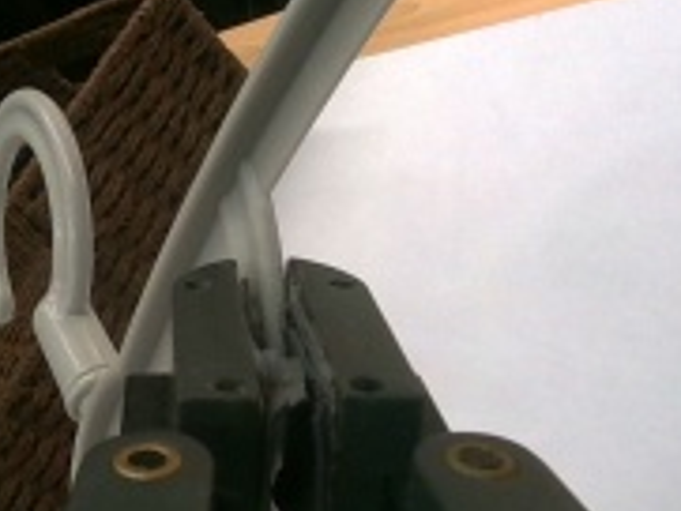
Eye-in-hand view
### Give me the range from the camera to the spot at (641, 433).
26.1 cm.

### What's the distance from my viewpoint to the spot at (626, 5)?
37.5 cm.

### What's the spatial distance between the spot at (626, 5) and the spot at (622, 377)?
17.8 cm.

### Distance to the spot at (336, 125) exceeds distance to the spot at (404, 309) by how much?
10.4 cm.

